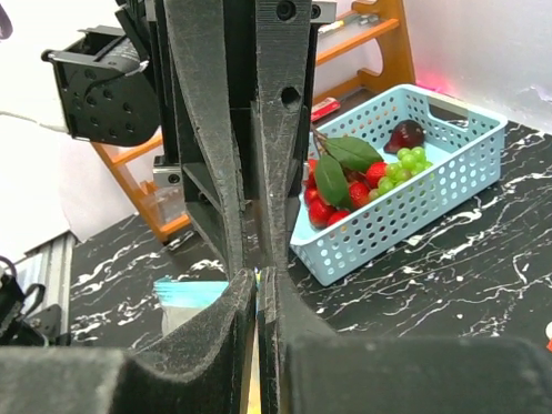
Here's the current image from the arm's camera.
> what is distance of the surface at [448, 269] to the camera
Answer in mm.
~470 mm.
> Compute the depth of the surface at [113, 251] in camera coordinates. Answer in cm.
~74.1 cm.
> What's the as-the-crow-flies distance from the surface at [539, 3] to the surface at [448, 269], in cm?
~35.9 cm.
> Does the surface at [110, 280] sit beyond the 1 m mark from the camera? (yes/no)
No.
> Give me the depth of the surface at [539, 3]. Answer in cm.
~54.5 cm.
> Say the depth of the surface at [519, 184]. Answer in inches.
~20.9 in.
